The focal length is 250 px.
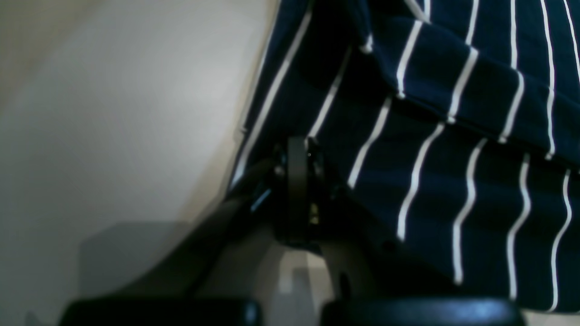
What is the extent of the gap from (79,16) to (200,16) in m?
0.06

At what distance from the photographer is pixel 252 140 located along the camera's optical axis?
0.12 metres

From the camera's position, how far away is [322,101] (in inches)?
4.94

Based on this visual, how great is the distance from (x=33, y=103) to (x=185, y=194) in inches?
3.37

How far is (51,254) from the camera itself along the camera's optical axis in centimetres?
10.6

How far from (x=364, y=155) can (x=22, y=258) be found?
16.3 cm

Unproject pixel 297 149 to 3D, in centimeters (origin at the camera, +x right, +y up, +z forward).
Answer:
(0.1, 0.6, 10.0)

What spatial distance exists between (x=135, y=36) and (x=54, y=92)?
0.152ft

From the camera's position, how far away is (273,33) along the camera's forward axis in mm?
126

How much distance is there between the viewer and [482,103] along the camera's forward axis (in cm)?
14.3

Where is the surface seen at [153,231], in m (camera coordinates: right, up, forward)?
(-0.063, -0.030, 0.110)

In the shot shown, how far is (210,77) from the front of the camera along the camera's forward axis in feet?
0.40

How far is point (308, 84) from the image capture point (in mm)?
125

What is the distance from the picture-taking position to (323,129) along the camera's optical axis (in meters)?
0.12

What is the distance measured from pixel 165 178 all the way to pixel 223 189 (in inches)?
1.09

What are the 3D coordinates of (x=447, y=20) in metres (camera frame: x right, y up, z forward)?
(0.094, 0.089, 0.150)

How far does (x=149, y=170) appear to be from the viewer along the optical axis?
0.376ft

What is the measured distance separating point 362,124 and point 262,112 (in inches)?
2.08
